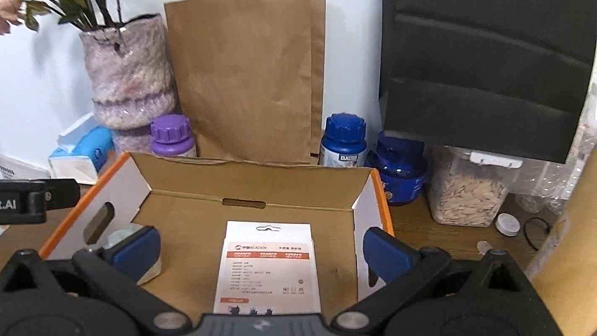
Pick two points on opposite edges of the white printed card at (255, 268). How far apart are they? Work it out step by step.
Actual size ≈ 9.4 cm
Opposite edges: (219, 267), (316, 270)
Size in the image = √((316 - 219)² + (270 - 267)²) = 97 px
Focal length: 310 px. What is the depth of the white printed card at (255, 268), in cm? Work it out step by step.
Distance from the camera = focal length · actual size / size in the image = 310 · 9.4 / 97 = 30.0 cm
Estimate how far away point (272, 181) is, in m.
0.383
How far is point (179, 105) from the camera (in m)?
0.465
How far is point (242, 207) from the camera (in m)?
0.402
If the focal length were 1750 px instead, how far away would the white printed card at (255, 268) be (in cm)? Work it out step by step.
Distance from the camera = focal length · actual size / size in the image = 1750 · 9.4 / 97 = 169.6 cm
